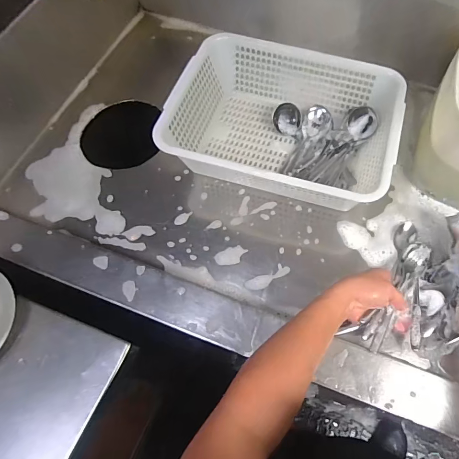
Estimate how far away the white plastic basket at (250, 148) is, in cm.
64.7
